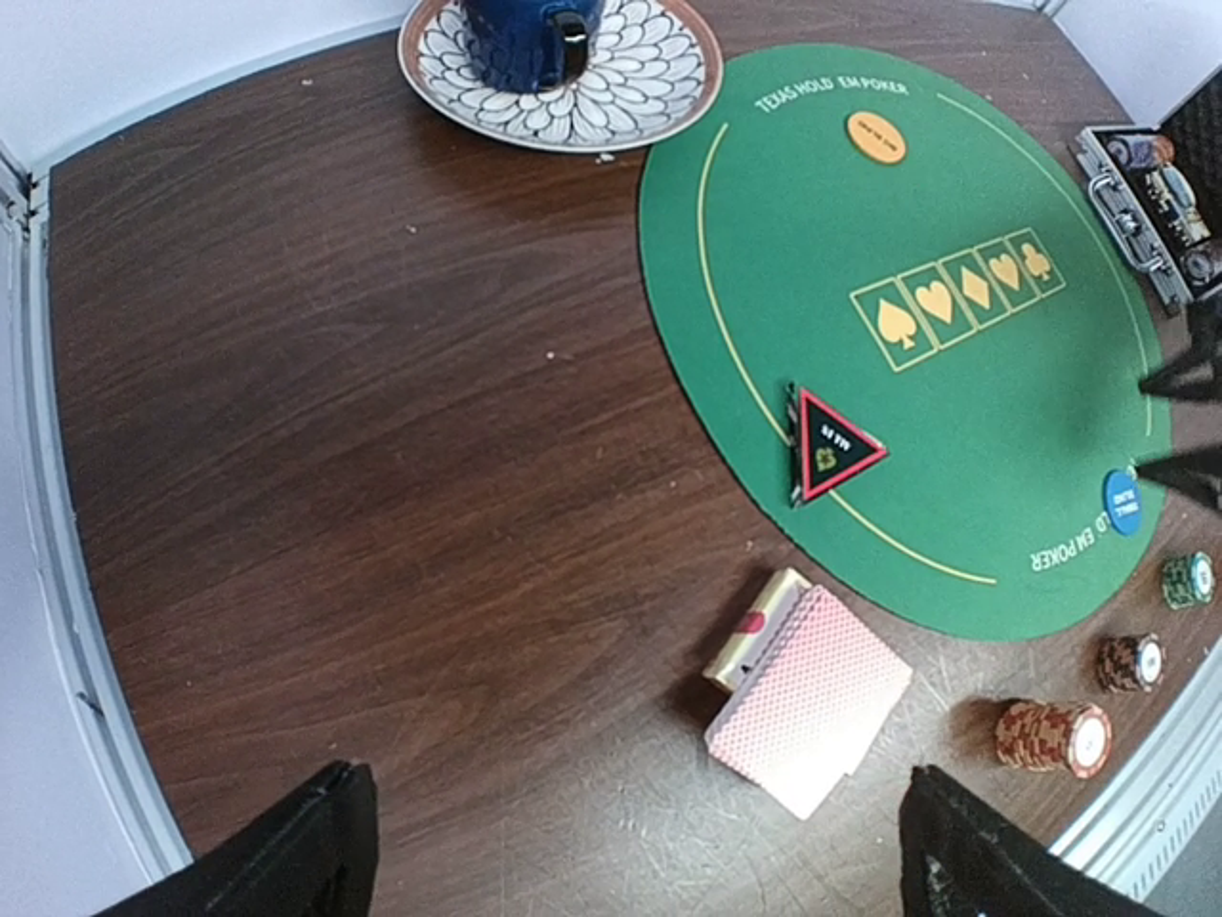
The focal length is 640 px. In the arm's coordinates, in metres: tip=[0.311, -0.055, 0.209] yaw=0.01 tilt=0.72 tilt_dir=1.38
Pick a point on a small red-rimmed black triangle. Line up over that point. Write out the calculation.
Small red-rimmed black triangle: at (833, 449)
Spot straight below the gripper: (557, 706)
Error right in the picture: about 0.141 m
Error up in the picture: about 0.130 m
Picture right, in the arm's axes = (cos(yaw), sin(yaw)) = (cos(0.01), sin(0.01)) = (1.000, 0.010)
Picture up, in the arm's axes = (-sin(yaw), cos(yaw)) = (-0.010, 1.000)
Move = error right * picture right + error up * picture up = 0.141 * (1.000, 0.010) + 0.130 * (-0.010, 1.000) = (0.140, 0.131) m
Goal = tip + move = (0.311, -0.055) + (0.140, 0.131) = (0.451, 0.076) m
Distance to move = sqrt(0.140^2 + 0.131^2) = 0.192 m
Lined up before the move (within 0.02 m)? 0.192 >= 0.02, so no
